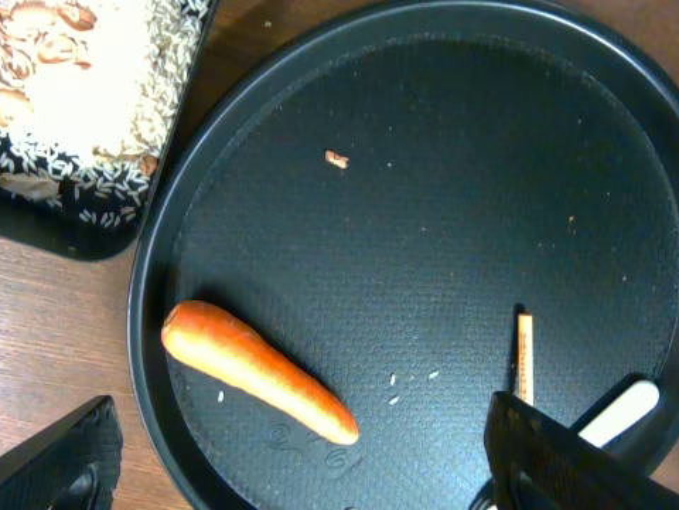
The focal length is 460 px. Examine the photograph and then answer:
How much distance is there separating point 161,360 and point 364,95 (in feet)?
0.596

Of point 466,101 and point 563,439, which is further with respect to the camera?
point 466,101

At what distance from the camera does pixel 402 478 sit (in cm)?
30.2

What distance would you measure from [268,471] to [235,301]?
4.42 inches

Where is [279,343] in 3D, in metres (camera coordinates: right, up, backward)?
(-0.035, -0.051, -0.266)

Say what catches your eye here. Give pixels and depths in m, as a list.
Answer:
- shallow black tray [65, 233]: 0.214 m
- orange carrot [260, 371]: 0.245 m

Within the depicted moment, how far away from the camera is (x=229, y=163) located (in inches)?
9.43

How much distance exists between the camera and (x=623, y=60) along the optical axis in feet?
0.851

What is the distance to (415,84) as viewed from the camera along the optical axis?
254 mm

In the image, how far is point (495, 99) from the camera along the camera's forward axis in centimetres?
26.5

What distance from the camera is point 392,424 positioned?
0.293m

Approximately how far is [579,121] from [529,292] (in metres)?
0.106

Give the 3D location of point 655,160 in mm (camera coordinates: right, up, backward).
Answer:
(194, 58, -294)

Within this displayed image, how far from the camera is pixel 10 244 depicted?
0.225 meters

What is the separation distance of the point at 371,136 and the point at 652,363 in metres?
0.249

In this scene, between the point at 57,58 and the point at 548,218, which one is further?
the point at 548,218

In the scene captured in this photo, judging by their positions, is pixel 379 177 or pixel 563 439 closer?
pixel 563 439

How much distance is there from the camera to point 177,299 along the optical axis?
0.247 m
